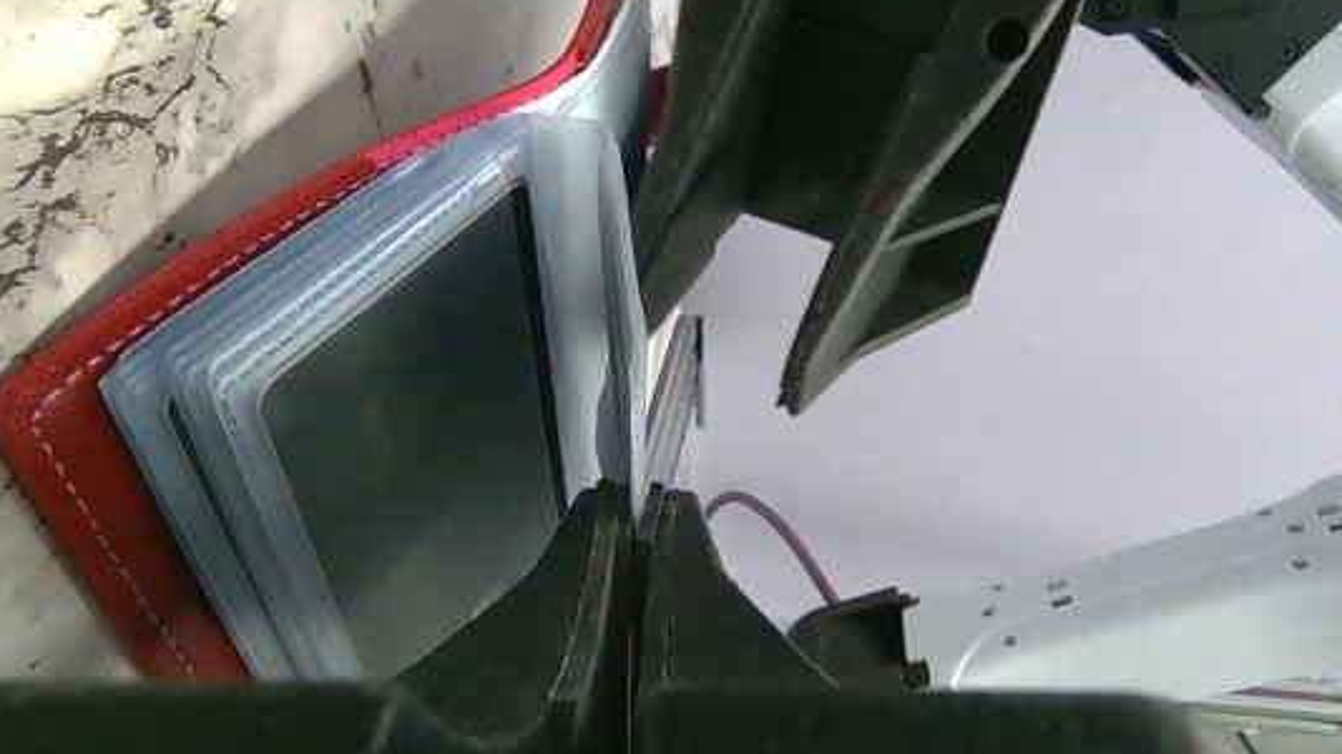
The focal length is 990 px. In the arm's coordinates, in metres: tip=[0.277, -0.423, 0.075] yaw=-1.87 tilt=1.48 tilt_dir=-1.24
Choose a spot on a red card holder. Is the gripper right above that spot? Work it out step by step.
Red card holder: at (51, 426)
Spot straight below the gripper: (454, 503)
Error right in the image ≈ -0.050 m
Error up in the image ≈ 0.025 m
Image right, in the arm's axes = (cos(yaw), sin(yaw)) = (cos(-1.87), sin(-1.87)) = (-0.295, -0.956)
Image up, in the arm's axes = (-sin(yaw), cos(yaw)) = (0.956, -0.295)
Move = error right × image right + error up × image up = -0.050 × (-0.295, -0.956) + 0.025 × (0.956, -0.295) = (0.039, 0.040) m
Goal = tip + move = (0.277, -0.423) + (0.039, 0.040) = (0.316, -0.383) m
Length of the move = √(0.039² + 0.040²) = 0.056 m
Lined up (within 0.02 m)? 0.056 ≥ 0.02, so no
